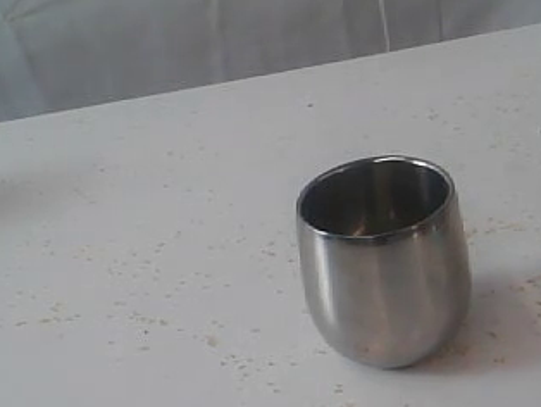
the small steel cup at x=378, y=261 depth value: 330 mm.
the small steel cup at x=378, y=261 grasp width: 70 mm.
